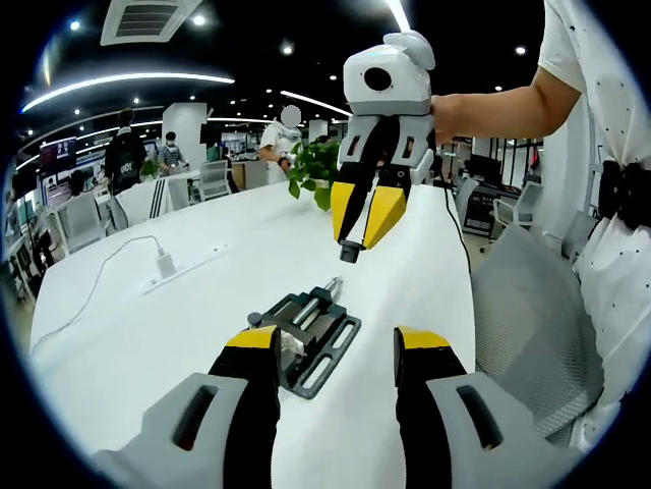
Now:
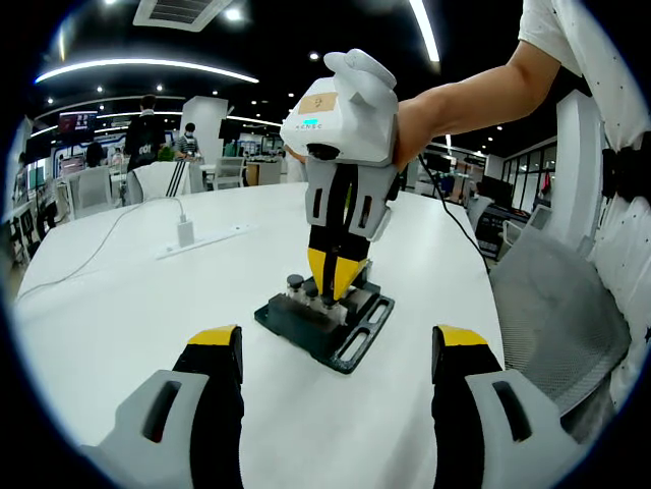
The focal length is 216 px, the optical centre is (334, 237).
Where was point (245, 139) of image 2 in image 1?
[229, 138]
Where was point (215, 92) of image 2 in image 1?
[192, 97]
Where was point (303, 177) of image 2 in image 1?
[285, 176]
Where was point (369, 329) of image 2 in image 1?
[332, 354]
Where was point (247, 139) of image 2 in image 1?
[231, 138]
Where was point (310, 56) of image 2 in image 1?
[283, 50]
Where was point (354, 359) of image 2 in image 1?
[315, 385]
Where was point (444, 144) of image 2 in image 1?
hidden
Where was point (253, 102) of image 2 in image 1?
[232, 102]
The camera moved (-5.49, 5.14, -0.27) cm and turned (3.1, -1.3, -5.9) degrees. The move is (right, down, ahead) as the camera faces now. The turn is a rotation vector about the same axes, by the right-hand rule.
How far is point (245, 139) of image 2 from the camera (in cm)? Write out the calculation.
Match in image 1: (229, 138)
Lens distortion: too large to triangulate
Depth by eye ≈ 560.9 cm
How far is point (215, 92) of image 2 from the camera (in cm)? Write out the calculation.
Match in image 1: (192, 97)
Lens distortion: too large to triangulate
Depth by eye ≈ 411.2 cm
